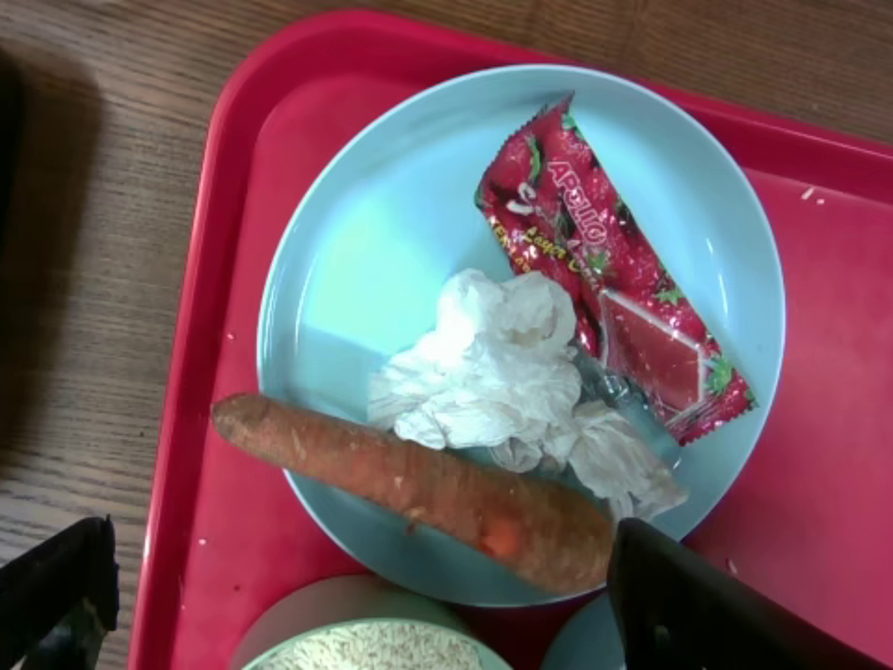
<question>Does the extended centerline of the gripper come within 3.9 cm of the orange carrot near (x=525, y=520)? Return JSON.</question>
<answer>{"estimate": false}</answer>
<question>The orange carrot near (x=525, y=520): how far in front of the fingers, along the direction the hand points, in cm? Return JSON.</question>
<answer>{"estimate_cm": 7.6}</answer>
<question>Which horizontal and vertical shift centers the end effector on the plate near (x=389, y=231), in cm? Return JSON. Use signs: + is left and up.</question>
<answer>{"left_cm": -0.8, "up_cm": 1.3}</answer>
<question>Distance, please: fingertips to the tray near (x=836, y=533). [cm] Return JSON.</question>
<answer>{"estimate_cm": 26.0}</answer>
